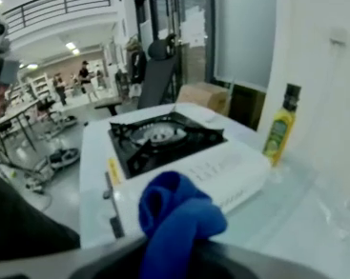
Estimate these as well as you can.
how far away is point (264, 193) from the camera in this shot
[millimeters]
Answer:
Close to 268 millimeters.
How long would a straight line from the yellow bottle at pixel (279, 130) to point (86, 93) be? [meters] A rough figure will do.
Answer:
Estimated: 5.70 meters.
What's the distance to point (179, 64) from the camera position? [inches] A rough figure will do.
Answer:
Looks like 92 inches.
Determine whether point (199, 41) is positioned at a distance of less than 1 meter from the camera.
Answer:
nope
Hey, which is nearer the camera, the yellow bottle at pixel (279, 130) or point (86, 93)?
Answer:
It looks like the yellow bottle at pixel (279, 130) is nearer.
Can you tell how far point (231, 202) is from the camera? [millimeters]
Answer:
That's 200 millimeters.
